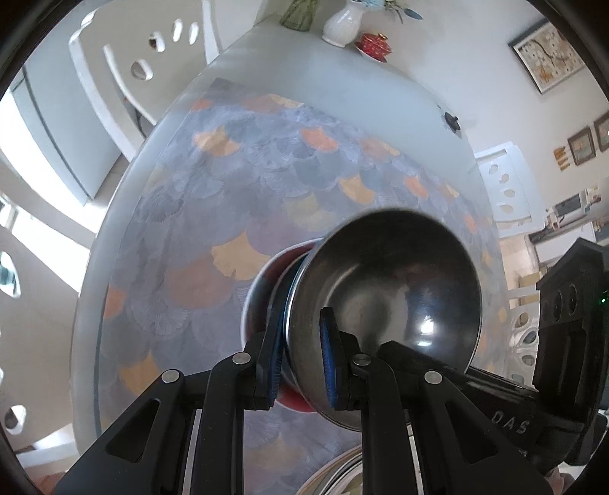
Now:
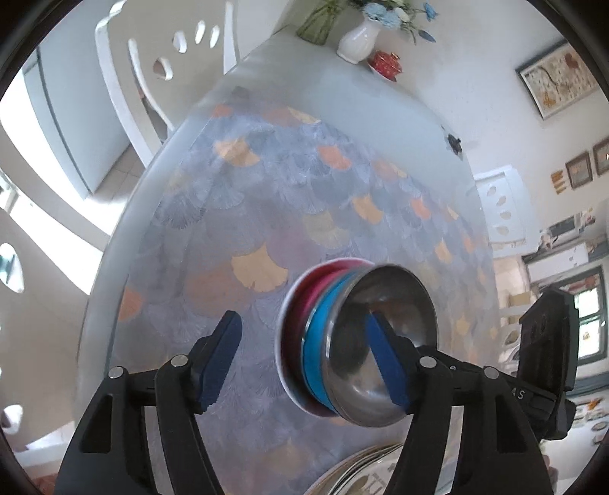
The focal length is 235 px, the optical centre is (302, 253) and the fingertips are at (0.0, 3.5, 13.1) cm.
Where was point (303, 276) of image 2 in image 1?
[272, 260]
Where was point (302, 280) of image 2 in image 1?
[270, 264]
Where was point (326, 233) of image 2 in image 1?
[311, 216]
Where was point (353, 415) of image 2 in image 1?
[327, 412]
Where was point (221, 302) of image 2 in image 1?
[201, 293]
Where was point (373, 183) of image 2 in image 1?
[363, 163]
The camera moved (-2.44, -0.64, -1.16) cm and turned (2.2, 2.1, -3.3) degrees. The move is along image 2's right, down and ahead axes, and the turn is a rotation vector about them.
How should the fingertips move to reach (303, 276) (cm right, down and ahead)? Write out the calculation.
Same point in image 1: (272, 260)
Lens distortion: small
Without the rotation = (272, 260) rotated by (-2.2, -2.1, 3.3) degrees = (263, 267)
Shift in x = 263 - 303 = -40 px
Pixels from centre = 263 - 302 = -39 px
Depth = (focal length * move right - pixels from centre * move ahead) / shift = (235 * (-2.44) - (-39) * (-1.16)) / (-40) = (-573.4 - 45.24) / (-40) = -618.64 / (-40) = 15.5 cm
Right of the camera = (x - centre x) * depth / focal length = (303 - 302) * 15.5 / 235 = 0.1 cm
Down from the camera = (y - centre y) * depth / focal length = (276 - 253) * 15.5 / 235 = 1.5 cm
From the fingertips = (right, down, depth) - fingertips = (0.1, 1.5, 15.5) - (0.0, 3.5, 13.1) = (0.1, -2.0, 2.4) cm
Between the fingers? no
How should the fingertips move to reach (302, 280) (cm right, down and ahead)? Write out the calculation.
Same point in image 1: (270, 264)
Lens distortion: small
Without the rotation = (270, 264) rotated by (-2.2, -2.1, 3.3) degrees = (260, 271)
Shift in x = 260 - 302 = -42 px
Pixels from centre = 260 - 302 = -42 px
Depth = (focal length * move right - pixels from centre * move ahead) / shift = (235 * (-2.44) - (-42) * (-1.16)) / (-42) = (-573.4 - 48.72) / (-42) = -622.12 / (-42) = 14.8 cm
Right of the camera = (x - centre x) * depth / focal length = (302 - 302) * 14.8 / 235 = 0.0 cm
Down from the camera = (y - centre y) * depth / focal length = (280 - 253) * 14.8 / 235 = 1.7 cm
From the fingertips = (right, down, depth) - fingertips = (0.0, 1.7, 14.8) - (0.0, 3.5, 13.1) = (0.0, -1.8, 1.7) cm
Between the fingers? no
